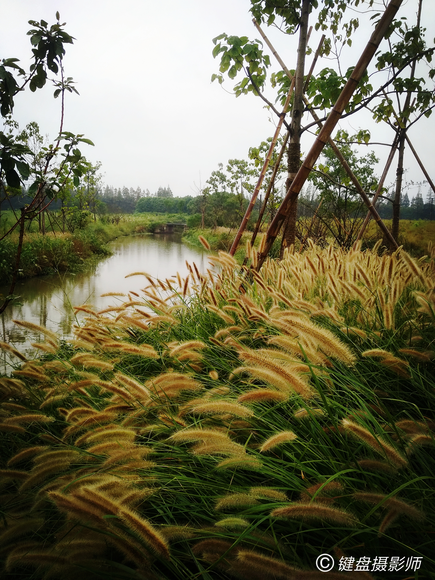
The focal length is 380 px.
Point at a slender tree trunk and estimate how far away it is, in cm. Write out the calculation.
Pixel: (293, 210)
Edge pixels: (282, 258), (294, 142)
Size in the image = sqrt((294 - 282)**2 + (258 - 142)**2) = 117 px
Actual size ~ 125.3 cm
Distance = focal length * actual size / size in the image = 380 * 125.3 / 117 = 407.0 cm
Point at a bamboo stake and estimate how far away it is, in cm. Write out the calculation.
Pixel: (334, 145)
Edge pixels: (256, 23), (397, 246)
Size in the image = sqrt((397 - 256)**2 + (246 - 23)**2) = 264 px
Actual size ~ 247.1 cm
Distance = focal length * actual size / size in the image = 380 * 247.1 / 264 = 355.7 cm
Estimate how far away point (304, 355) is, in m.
1.512
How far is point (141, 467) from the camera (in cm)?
140.7
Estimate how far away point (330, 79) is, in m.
3.420
